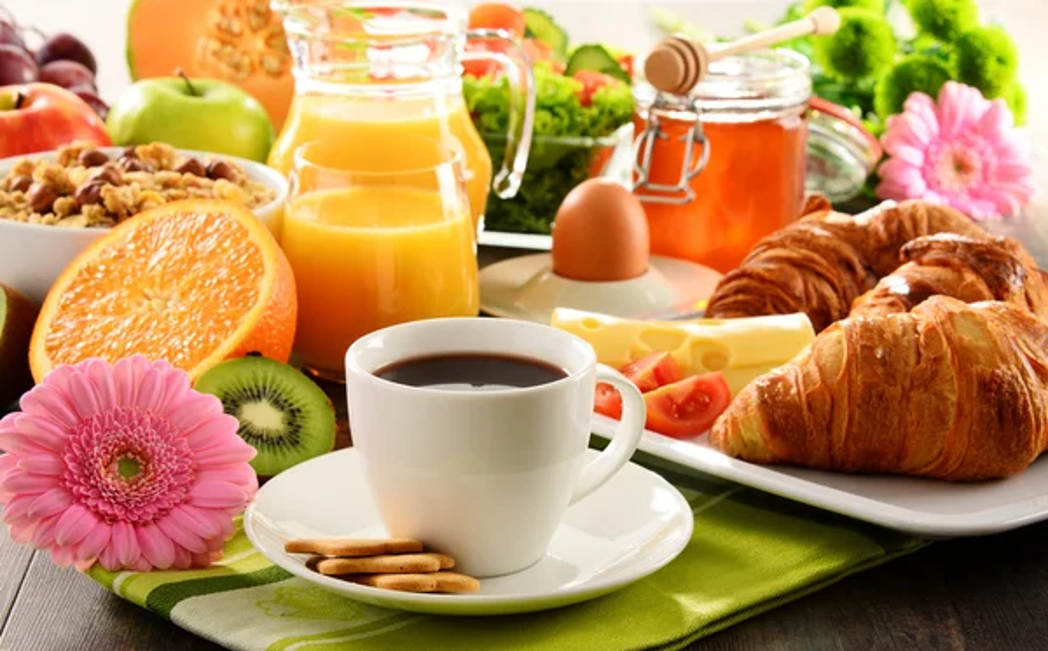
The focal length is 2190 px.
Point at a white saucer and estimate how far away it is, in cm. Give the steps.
Position in the image: (552, 582)
Edges: (245, 526), (682, 547)
Size in pixels = √((682 − 245)² + (547 − 526)²) = 438 px
Physical size ≈ 14.2 cm
Distance = focal length × physical size ÷ size in pixels = 2190 × 14.2 ÷ 438 = 71.0 cm
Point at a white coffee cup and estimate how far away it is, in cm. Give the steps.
Position in the image: (482, 440)
Edges: (350, 426), (629, 454)
Size in pixels = √((629 − 350)² + (454 − 426)²) = 280 px
Physical size ≈ 8.8 cm
Distance = focal length × physical size ÷ size in pixels = 2190 × 8.8 ÷ 280 = 68.8 cm
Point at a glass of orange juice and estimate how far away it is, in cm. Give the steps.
Position in the image: (376, 243)
Edges: (317, 374), (425, 138)
Size in pixels = √((425 − 317)² + (374 − 138)²) = 260 px
Physical size ≈ 10.5 cm
Distance = focal length × physical size ÷ size in pixels = 2190 × 10.5 ÷ 260 = 88.4 cm
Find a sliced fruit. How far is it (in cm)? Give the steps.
Position in the image: (173, 294)
Edges: (37, 322), (289, 269)
Size in pixels = √((289 − 37)² + (322 − 269)²) = 258 px
Physical size ≈ 9.8 cm
Distance = focal length × physical size ÷ size in pixels = 2190 × 9.8 ÷ 258 = 83.2 cm
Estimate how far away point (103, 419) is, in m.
0.710
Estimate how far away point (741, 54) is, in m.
1.035
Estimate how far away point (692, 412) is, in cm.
81.2
